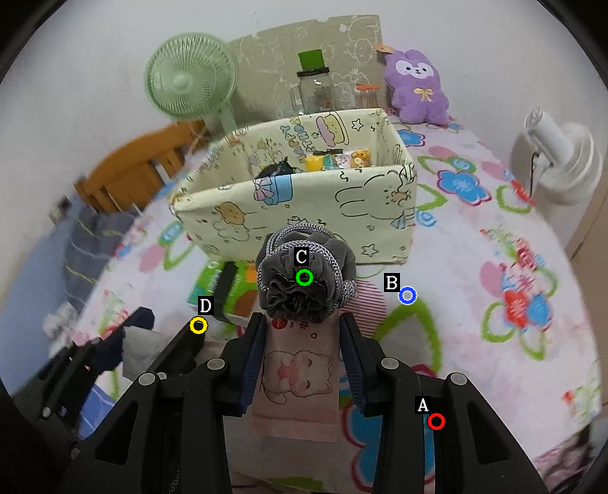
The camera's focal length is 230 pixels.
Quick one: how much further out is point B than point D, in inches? 2.1 inches
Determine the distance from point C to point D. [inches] 2.9 inches
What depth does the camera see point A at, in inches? 2.4 inches
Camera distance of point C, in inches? 3.9 inches
